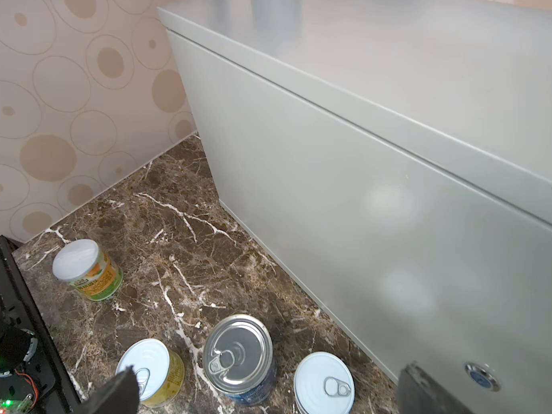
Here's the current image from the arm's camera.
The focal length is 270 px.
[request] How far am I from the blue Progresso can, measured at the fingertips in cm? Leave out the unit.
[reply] 25.0
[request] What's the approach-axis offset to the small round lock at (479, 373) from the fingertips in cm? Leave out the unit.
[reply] 9.3
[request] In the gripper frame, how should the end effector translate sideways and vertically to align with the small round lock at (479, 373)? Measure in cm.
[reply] 18.6 right, then 12.6 down
